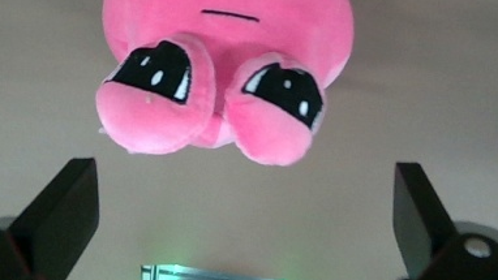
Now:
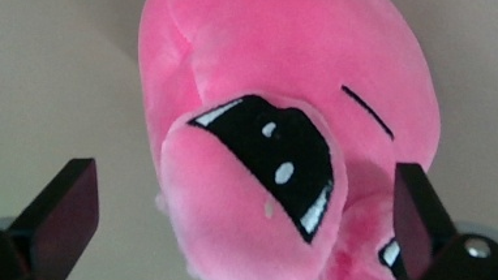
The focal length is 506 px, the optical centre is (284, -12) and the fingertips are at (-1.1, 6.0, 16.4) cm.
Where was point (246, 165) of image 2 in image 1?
[132, 85]
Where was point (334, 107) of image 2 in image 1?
[200, 25]
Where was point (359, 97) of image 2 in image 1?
[215, 10]
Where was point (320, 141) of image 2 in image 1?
[177, 49]
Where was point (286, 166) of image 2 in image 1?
[157, 73]
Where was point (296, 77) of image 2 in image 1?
[170, 22]
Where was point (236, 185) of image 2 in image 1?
[128, 97]
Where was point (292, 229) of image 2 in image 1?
[168, 102]
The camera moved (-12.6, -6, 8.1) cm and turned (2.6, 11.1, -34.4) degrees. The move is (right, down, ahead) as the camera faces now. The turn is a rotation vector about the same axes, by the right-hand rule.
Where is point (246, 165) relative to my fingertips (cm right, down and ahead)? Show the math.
In image 1: (132, 85)
Lens distortion: small
Without the rotation = (132, 85) rotated by (-2.6, -11.1, 34.4) degrees = (-18, -26)
Disparity in x = -18 - 246 = -264 px
Pixels from centre = -18 - 284 = -302 px
Depth = (focal length * move right - pixels from centre * move ahead) / disparity = (506 * (-12.6) - (-302) * 8.1) / (-264) = (-6375.6 - (-2446.2)) / (-264) = -3929.4 / (-264) = 14.9 cm
Right of the camera = (x - centre x) * depth / focal length = (246 - 284) * 14.9 / 506 = -1.1 cm
Down from the camera = (y - centre y) * depth / focal length = (165 - (-12)) * 14.9 / 506 = 5.2 cm
From the fingertips = (right, down, depth) - fingertips = (-1.1, 5.2, 14.9) - (-1.1, 6.0, 16.4) = (0.0, -0.8, -1.5) cm
Would closing now pinch that exact spot? yes
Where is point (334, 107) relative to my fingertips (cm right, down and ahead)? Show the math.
In image 1: (200, 25)
Lens distortion: small
Without the rotation = (200, 25) rotated by (-2.6, -11.1, 34.4) degrees = (87, -37)
Disparity in x = 87 - 334 = -247 px
Pixels from centre = 87 - 284 = -197 px
Depth = (focal length * move right - pixels from centre * move ahead) / disparity = (506 * (-12.6) - (-197) * 8.1) / (-247) = (-6375.6 - (-1595.7)) / (-247) = -4779.9 / (-247) = 19.4 cm
Right of the camera = (x - centre x) * depth / focal length = (334 - 284) * 19.4 / 506 = 1.9 cm
Down from the camera = (y - centre y) * depth / focal length = (107 - (-12)) * 19.4 / 506 = 4.6 cm
From the fingertips = (right, down, depth) - fingertips = (1.9, 4.6, 19.4) - (-1.1, 6.0, 16.4) = (3.0, -1.4, 3.0) cm
Would closing now pinch that exact spot? no
